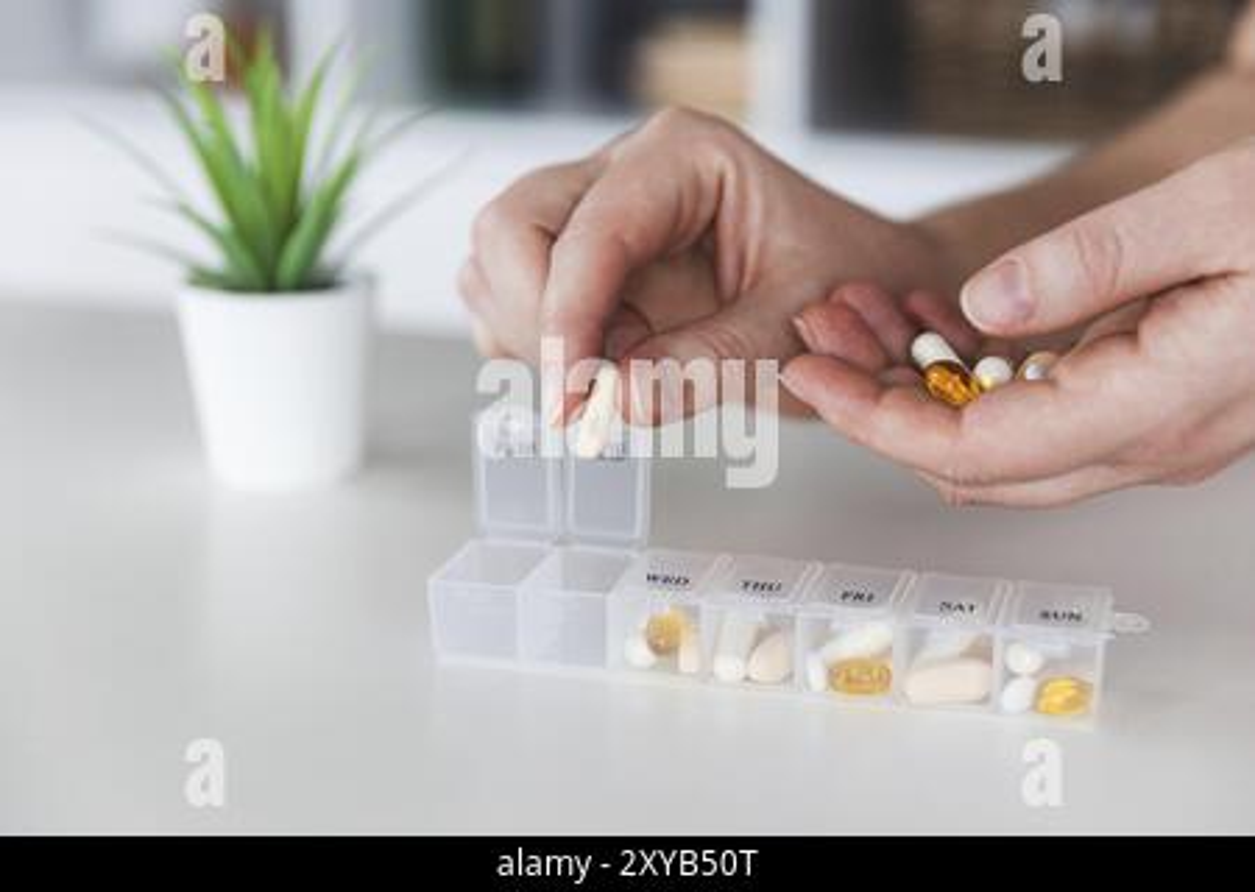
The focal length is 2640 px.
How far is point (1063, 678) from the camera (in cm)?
57.7
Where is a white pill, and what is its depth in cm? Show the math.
Position in the image: (598, 413)
Edges: (587, 458), (612, 363)
Apparent span = √((612 − 587)² + (458 − 363)²) = 98 px
Physical span ≈ 2.4 cm
Depth = focal length × physical span / apparent span = 2640 × 2.4 / 98 = 64.7 cm
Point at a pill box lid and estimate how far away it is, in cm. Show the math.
Position in the image: (517, 475)
Edges: (503, 402), (525, 536)
Apparent span = √((525 − 503)² + (536 − 402)²) = 136 px
Physical span ≈ 3.3 cm
Depth = focal length × physical span / apparent span = 2640 × 3.3 / 136 = 64.1 cm
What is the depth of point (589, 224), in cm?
65.8
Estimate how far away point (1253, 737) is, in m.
0.57
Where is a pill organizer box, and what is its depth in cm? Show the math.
Position in the image: (740, 606)
Edges: (461, 550), (1103, 673)
Apparent span = √((1103 − 461)² + (673 − 550)²) = 654 px
Physical span ≈ 14.7 cm
Depth = focal length × physical span / apparent span = 2640 × 14.7 / 654 = 59.3 cm
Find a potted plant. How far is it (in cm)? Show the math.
Position in the image: (277, 274)
Edges: (266, 40), (283, 486)
Apparent span = √((283 − 266)² + (486 − 40)²) = 446 px
Physical span ≈ 12.4 cm
Depth = focal length × physical span / apparent span = 2640 × 12.4 / 446 = 73.4 cm
